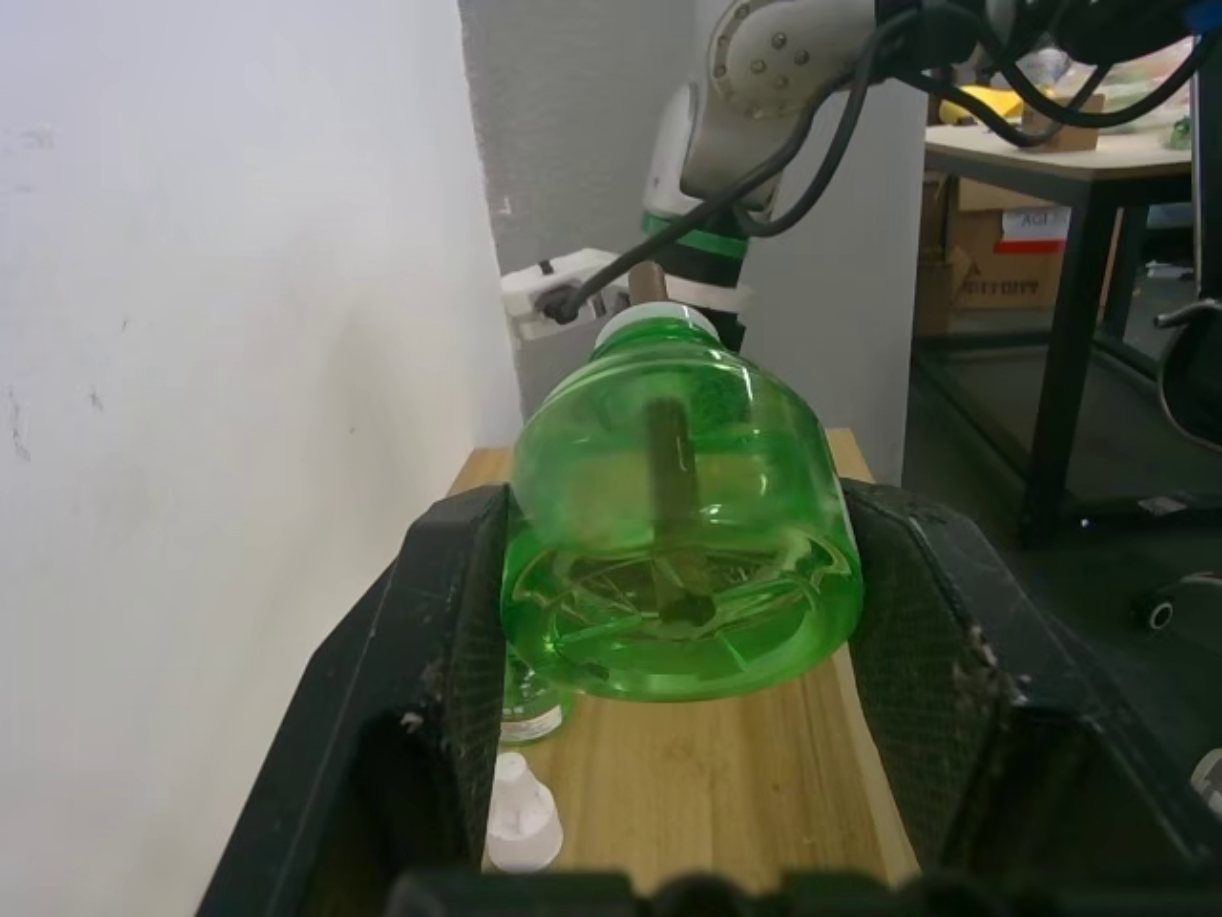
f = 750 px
Input: Suppose you list the objects from nearest to farthest relative to the camera. Is the small white cap at (524,820) listed later than the green liquid bottle at (684,568)?
Output: yes
Input: If the small white cap at (524,820) were picked up and set down right beside the green liquid bottle at (684,568), would it have moved mostly away from the camera or toward the camera?
Output: toward the camera
